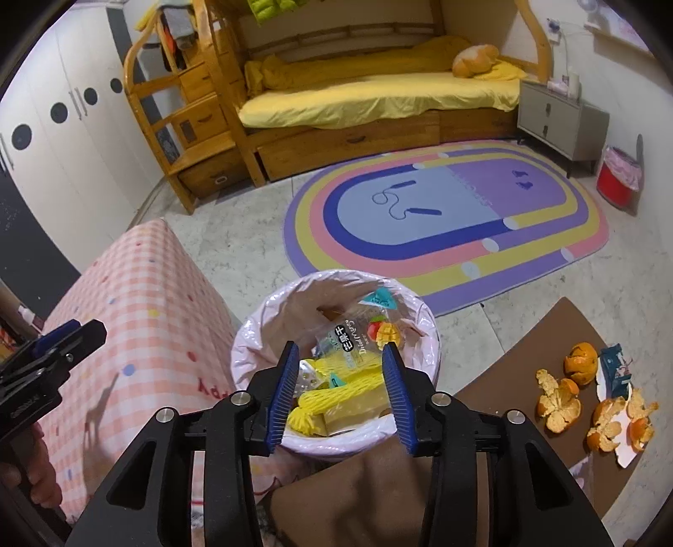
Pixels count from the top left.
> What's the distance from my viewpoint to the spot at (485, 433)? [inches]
Close to 2.5 inches.
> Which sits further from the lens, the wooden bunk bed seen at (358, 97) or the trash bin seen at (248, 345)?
I think the wooden bunk bed.
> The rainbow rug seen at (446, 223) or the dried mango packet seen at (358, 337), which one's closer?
The closer one is the dried mango packet.
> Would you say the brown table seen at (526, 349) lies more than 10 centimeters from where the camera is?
Yes.
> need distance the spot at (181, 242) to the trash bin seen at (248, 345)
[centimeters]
About 103.4 centimeters apart.
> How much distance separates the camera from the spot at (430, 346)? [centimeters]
Around 29.4 centimeters.
